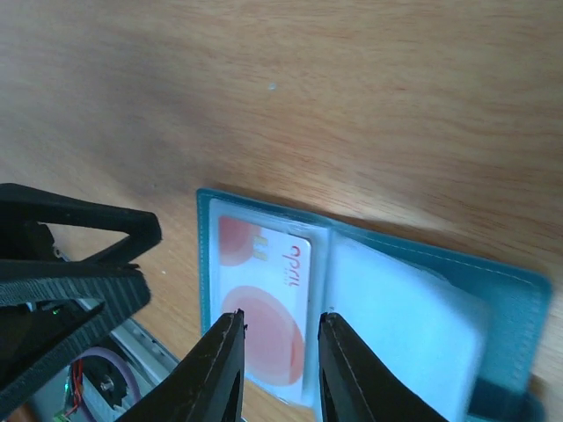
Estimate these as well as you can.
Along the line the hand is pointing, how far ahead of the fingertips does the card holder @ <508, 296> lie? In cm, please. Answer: Approximately 1.6 centimetres.
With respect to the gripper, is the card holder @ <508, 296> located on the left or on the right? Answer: Right.
